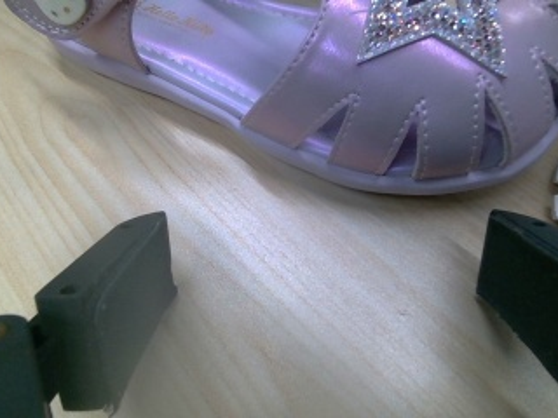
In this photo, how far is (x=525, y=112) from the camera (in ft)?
0.297

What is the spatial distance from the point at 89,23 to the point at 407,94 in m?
0.089

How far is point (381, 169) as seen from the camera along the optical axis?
10.2 cm

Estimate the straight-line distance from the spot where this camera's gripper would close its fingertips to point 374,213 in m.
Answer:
0.017

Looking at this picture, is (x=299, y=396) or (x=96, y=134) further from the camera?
(x=96, y=134)

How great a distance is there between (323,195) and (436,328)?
4.8 centimetres

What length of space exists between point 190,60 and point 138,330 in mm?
91

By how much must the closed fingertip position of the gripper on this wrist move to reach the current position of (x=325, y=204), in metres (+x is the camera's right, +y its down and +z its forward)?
(0.002, -0.008, 0.001)

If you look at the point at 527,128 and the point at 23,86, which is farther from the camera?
the point at 23,86

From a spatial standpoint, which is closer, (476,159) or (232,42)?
(476,159)

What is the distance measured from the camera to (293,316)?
3.86 inches

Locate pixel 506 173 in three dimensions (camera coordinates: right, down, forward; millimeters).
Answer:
(62, -10, 101)

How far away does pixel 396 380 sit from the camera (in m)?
0.090

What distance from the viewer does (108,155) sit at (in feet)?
0.413

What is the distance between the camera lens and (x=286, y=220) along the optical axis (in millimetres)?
111

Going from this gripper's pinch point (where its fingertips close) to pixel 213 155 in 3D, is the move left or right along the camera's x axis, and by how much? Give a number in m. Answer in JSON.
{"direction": "left", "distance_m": 0.033}

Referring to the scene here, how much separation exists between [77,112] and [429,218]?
124 millimetres

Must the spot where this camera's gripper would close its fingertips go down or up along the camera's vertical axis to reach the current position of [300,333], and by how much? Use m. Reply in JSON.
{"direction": "down", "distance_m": 0.025}

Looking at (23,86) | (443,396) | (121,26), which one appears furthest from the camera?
(23,86)

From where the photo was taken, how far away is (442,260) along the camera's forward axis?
4.05 inches

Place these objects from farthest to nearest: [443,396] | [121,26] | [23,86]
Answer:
[23,86] → [121,26] → [443,396]

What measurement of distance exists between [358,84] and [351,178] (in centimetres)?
2.7

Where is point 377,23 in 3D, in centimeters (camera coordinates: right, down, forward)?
(2.3, -4.3, 8.6)

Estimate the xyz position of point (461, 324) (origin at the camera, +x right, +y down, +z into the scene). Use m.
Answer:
(0.046, 0.029, 0.095)

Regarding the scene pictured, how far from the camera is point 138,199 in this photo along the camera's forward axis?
117 millimetres

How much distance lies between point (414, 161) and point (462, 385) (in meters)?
0.057

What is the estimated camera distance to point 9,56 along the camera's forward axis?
0.151 meters
